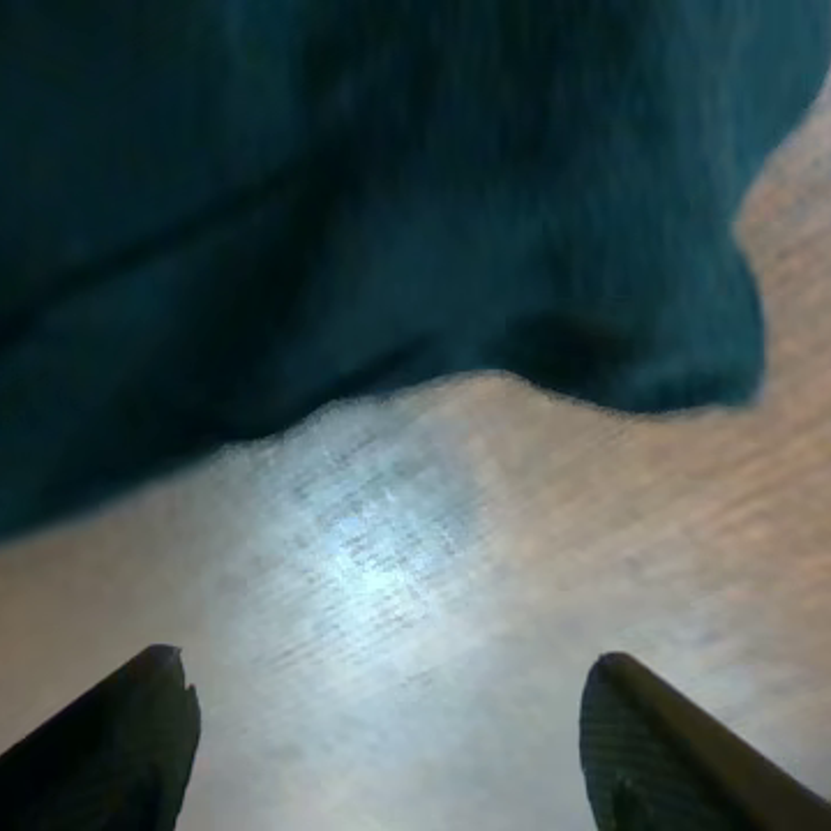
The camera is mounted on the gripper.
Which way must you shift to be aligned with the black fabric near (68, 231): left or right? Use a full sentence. Relative to the gripper, the black fabric near (68, 231) is on the left.
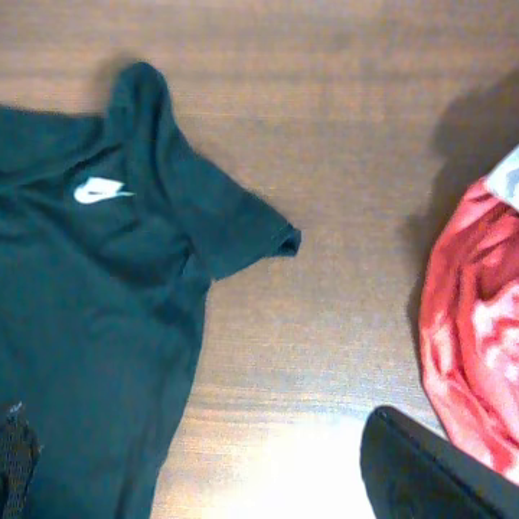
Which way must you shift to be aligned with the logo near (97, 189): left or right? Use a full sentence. Relative to the gripper, the logo near (97, 189) is on the left.
